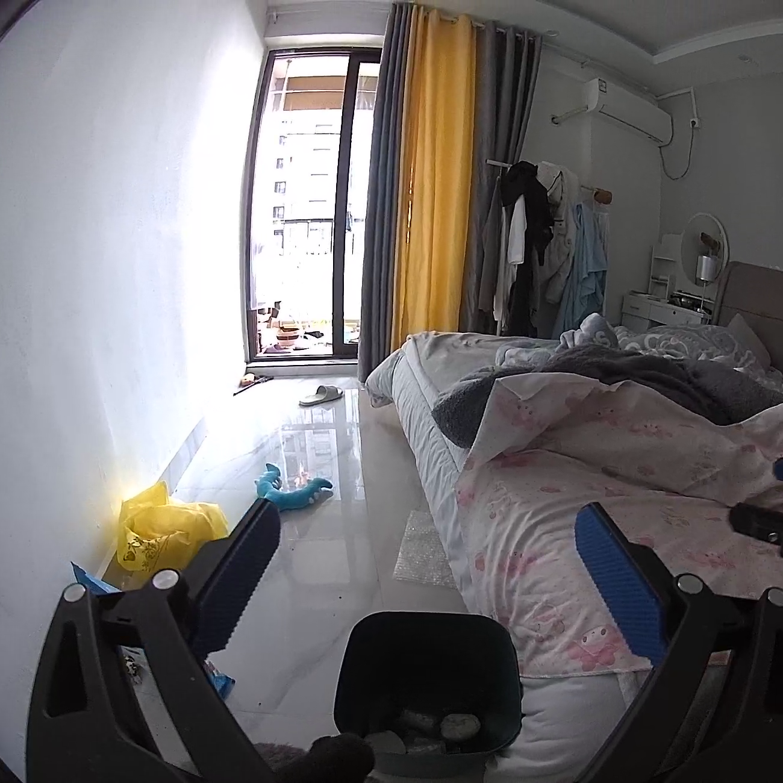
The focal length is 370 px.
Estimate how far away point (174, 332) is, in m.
1.150
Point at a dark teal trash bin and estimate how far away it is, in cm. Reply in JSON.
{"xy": [428, 668], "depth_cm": 48.7}
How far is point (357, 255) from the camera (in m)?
2.235
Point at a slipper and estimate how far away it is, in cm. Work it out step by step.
Position in the image: (320, 394)
Opposite edges: (299, 401), (340, 389)
Size in pixels = √((340 - 299)² + (401 - 389)²) = 43 px
Real size ≈ 23.1 cm
Distance from the camera = focal length · real size / size in pixels = 370 · 23.1 / 43 = 198.8 cm
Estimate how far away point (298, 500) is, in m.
1.072
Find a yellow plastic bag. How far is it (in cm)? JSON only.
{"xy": [162, 530], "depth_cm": 69.6}
